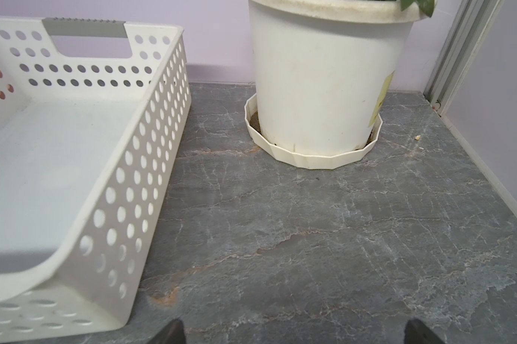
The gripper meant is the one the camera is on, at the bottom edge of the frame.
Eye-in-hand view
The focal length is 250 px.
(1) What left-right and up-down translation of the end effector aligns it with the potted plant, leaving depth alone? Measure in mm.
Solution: Right by 22 millimeters, up by 106 millimeters.
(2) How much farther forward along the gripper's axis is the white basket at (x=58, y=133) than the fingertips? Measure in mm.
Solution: 202 millimeters.
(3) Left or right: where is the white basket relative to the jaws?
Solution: Left.
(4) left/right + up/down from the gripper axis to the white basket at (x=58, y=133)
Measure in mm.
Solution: Left by 253 millimeters, up by 22 millimeters.
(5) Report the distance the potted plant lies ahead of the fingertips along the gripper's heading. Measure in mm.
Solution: 127 millimeters.
